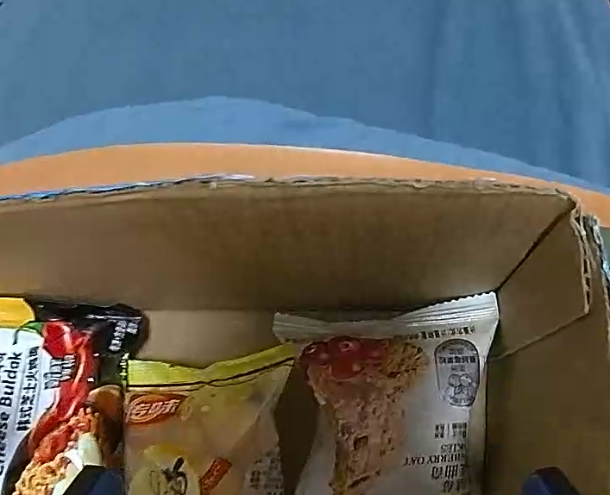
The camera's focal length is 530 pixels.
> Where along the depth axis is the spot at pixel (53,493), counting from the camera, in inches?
6.8 inches.
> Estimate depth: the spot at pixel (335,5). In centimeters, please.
It's about 67.6 centimeters away.
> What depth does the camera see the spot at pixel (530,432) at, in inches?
Close to 5.8 inches.
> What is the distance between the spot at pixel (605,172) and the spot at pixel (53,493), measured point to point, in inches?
Just about 22.6 inches.
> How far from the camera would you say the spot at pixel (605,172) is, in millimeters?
Roughly 515 millimeters.
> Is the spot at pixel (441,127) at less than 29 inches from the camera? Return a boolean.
true
